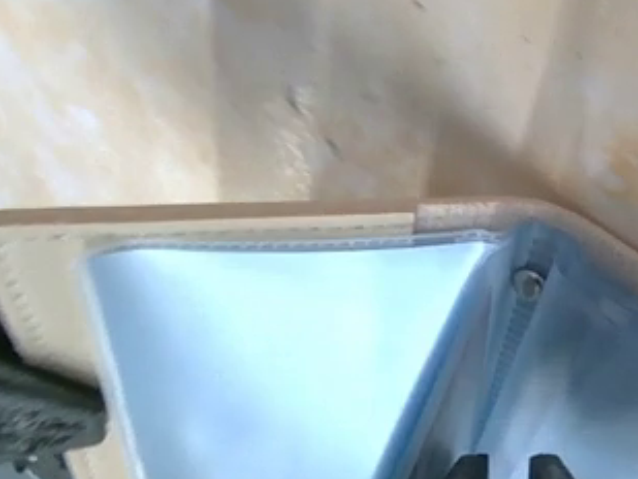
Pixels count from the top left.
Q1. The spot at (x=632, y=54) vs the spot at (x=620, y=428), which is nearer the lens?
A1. The spot at (x=632, y=54).

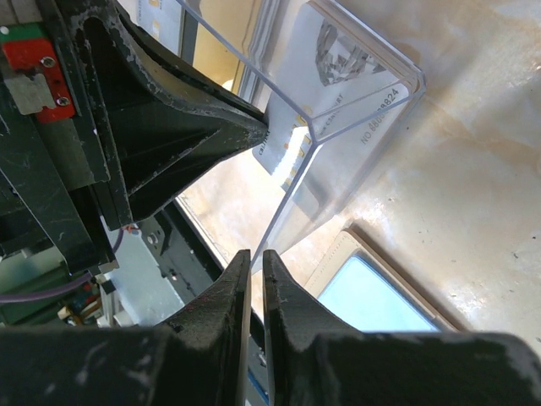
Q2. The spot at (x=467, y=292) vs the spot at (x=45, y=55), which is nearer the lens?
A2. The spot at (x=45, y=55).

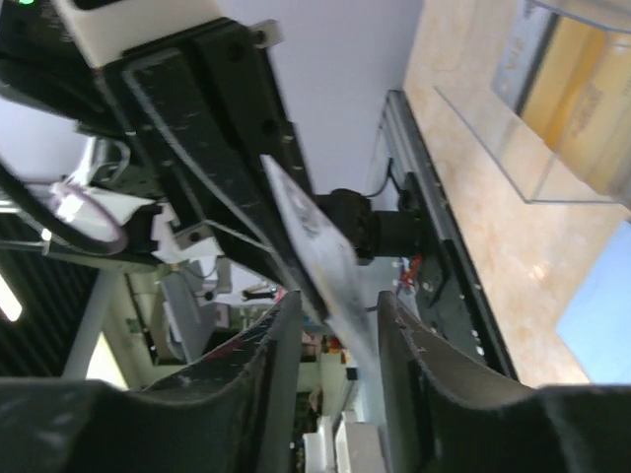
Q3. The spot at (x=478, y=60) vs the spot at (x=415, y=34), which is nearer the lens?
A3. The spot at (x=478, y=60).

